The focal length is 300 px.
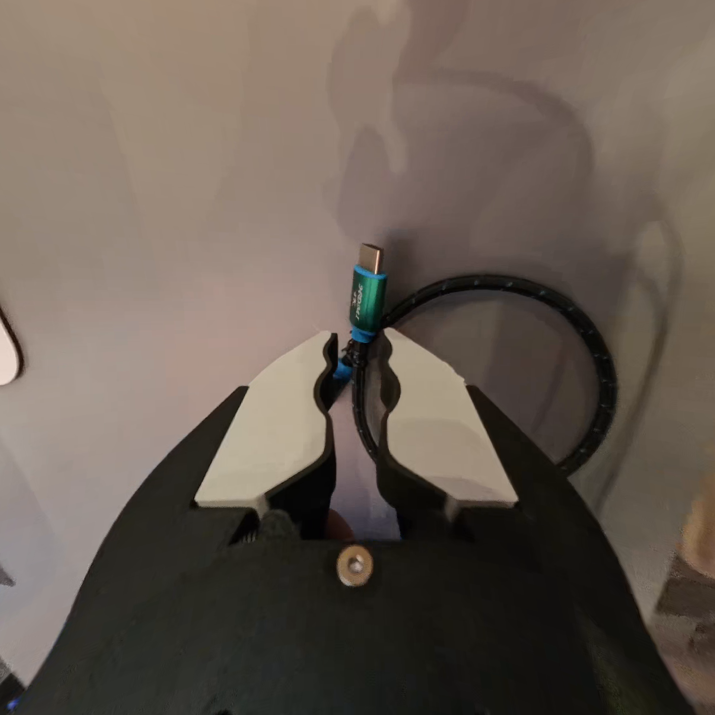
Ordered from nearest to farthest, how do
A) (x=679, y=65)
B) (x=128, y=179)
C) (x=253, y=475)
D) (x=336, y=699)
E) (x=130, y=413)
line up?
(x=336, y=699) → (x=253, y=475) → (x=679, y=65) → (x=128, y=179) → (x=130, y=413)

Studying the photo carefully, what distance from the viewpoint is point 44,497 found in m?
0.257

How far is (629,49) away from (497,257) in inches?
3.03

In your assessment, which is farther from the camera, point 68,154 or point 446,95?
point 68,154

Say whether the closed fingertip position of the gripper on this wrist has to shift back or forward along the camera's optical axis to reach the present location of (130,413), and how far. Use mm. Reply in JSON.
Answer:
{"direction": "forward", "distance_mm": 63}

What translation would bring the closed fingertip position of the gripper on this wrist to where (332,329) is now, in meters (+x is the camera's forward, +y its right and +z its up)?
(0.018, -0.014, 0.005)

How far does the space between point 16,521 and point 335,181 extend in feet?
1.341

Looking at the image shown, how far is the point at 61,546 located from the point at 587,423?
0.438 meters

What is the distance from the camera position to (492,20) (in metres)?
0.109

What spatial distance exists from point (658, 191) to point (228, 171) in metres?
0.182

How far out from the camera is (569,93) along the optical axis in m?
0.112

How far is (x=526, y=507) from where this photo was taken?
0.200ft

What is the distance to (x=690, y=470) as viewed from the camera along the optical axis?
154 mm

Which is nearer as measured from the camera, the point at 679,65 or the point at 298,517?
the point at 298,517

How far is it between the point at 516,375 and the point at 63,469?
1.107 feet

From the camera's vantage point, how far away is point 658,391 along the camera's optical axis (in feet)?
0.471

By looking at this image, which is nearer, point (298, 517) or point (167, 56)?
point (298, 517)

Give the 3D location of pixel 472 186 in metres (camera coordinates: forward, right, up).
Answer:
(0.128, 0.049, 0.073)

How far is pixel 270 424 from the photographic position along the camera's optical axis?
3.15 inches

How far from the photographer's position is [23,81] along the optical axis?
0.142 metres

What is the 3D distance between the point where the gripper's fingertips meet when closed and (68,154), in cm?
17.2

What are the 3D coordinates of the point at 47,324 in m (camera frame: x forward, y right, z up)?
(0.191, -0.197, 0.021)

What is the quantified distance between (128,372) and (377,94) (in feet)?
0.682

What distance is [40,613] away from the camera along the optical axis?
0.339 metres

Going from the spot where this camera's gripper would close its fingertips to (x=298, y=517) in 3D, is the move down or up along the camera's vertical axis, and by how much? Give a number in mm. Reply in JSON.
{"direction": "down", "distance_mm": 49}

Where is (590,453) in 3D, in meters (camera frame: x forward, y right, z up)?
(0.153, 0.118, -0.049)

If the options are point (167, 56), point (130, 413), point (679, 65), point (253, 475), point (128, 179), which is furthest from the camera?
point (130, 413)
